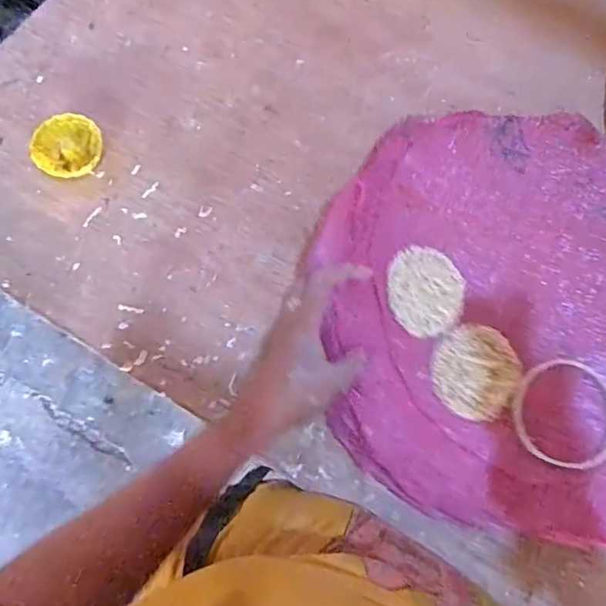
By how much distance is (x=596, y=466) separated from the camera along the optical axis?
465 millimetres

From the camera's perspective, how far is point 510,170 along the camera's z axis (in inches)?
20.66

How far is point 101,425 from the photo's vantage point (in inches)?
58.44

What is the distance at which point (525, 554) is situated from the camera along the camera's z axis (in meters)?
0.473

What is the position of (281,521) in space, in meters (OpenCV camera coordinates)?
(-0.013, 0.164, 0.455)

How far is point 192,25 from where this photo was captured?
0.571m

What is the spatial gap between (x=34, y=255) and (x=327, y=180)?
28.4cm

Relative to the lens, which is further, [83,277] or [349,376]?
[83,277]

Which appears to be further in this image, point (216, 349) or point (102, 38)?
point (102, 38)

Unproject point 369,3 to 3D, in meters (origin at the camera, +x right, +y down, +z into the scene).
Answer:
(0.078, -0.346, 0.581)

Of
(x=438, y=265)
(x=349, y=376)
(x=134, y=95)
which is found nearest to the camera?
(x=349, y=376)

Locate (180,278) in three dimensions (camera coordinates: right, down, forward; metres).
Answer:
(-0.111, -0.028, 0.526)

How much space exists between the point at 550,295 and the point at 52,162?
489 mm

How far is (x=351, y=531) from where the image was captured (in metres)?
0.444

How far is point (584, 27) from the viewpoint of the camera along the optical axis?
0.564 metres

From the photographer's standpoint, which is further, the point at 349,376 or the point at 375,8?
the point at 375,8

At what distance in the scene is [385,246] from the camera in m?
0.487

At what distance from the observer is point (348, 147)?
1.782ft

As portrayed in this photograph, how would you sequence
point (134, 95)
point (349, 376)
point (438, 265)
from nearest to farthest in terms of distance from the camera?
point (349, 376)
point (438, 265)
point (134, 95)

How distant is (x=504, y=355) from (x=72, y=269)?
1.329 ft

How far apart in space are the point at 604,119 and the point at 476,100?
0.139m

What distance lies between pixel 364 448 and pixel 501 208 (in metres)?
0.262

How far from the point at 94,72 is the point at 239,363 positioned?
0.336m
